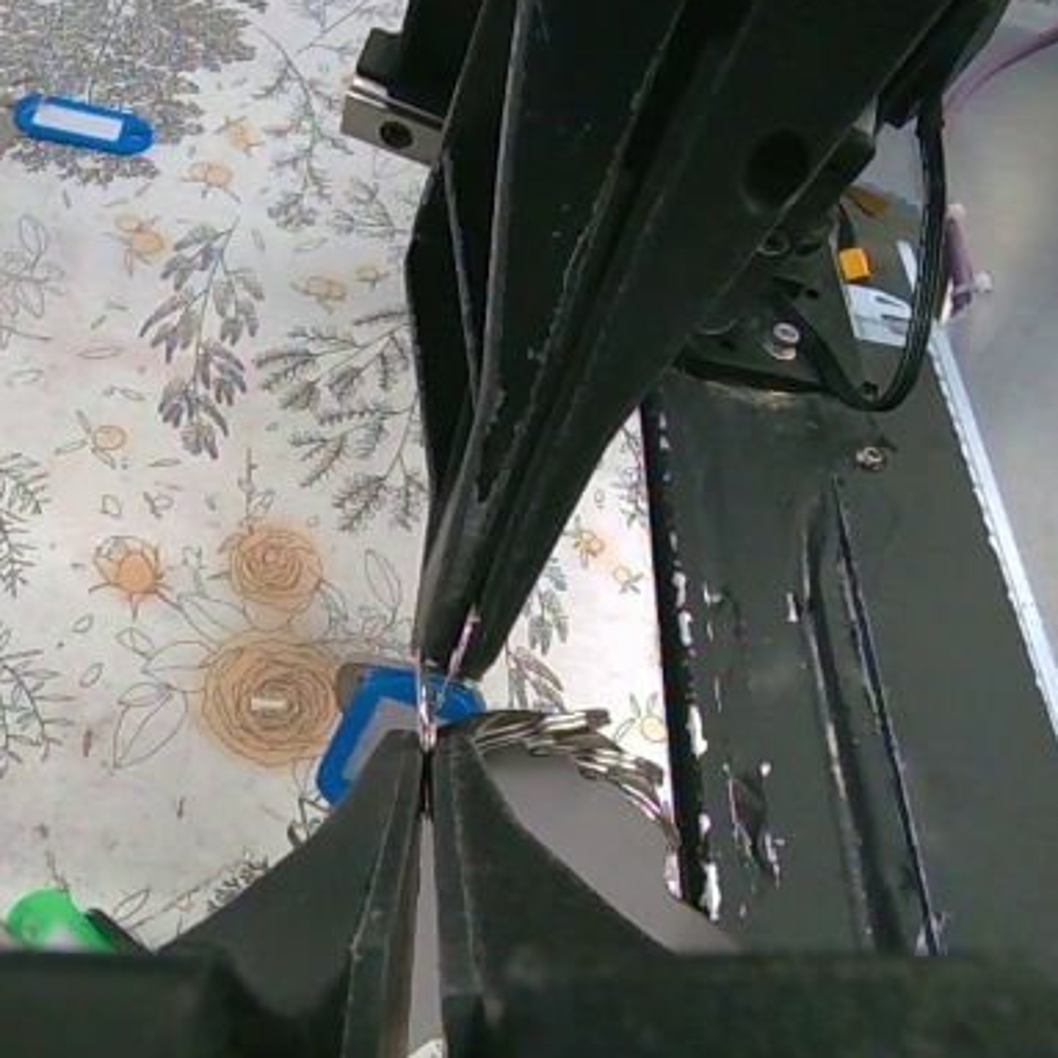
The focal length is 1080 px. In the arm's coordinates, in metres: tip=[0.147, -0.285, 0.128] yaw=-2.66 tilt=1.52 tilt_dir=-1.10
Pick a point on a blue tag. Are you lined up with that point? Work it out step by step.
Blue tag: at (64, 120)
Spot straight below the gripper: (324, 1000)
Error right in the image ≈ -0.116 m
Error up in the image ≈ 0.299 m
Image right, in the arm's axes = (cos(yaw), sin(yaw)) = (cos(-2.66), sin(-2.66)) = (-0.886, -0.463)
Image up, in the arm's axes = (-sin(yaw), cos(yaw)) = (0.463, -0.886)
Move = error right * image right + error up * image up = -0.116 * (-0.886, -0.463) + 0.299 * (0.463, -0.886) = (0.241, -0.211) m
Target = tip + move = (0.147, -0.285) + (0.241, -0.211) = (0.388, -0.496) m
Length of the move = sqrt(0.241^2 + (-0.211)^2) = 0.320 m
Lined up (within 0.02 m)? 0.320 >= 0.02, so no
